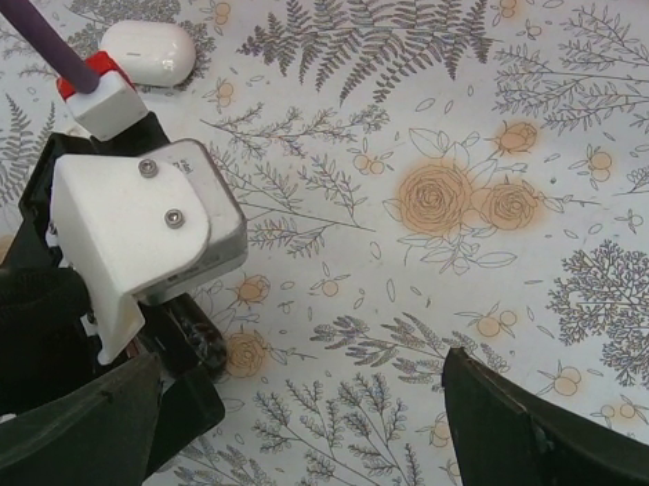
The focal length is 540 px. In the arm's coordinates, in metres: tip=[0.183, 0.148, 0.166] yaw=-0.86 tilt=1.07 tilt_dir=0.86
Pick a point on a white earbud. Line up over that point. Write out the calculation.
White earbud: at (155, 51)
Going straight down, the gripper lands at: (379, 379)
Error right in the image ≈ -0.134 m
Error up in the image ≈ 0.203 m
Image right, in the arm's axes = (cos(yaw), sin(yaw)) = (cos(-0.86), sin(-0.86)) = (0.652, -0.758)
Image up, in the arm's axes = (-sin(yaw), cos(yaw)) = (0.758, 0.652)
Move = error right × image right + error up × image up = -0.134 × (0.652, -0.758) + 0.203 × (0.758, 0.652) = (0.067, 0.234) m
Target = tip + move = (0.183, 0.148) + (0.067, 0.234) = (0.250, 0.382) m
Length of the move = √(0.067² + 0.234²) = 0.243 m
Lined up to begin with (within 0.02 m)? 0.243 ≥ 0.02, so no
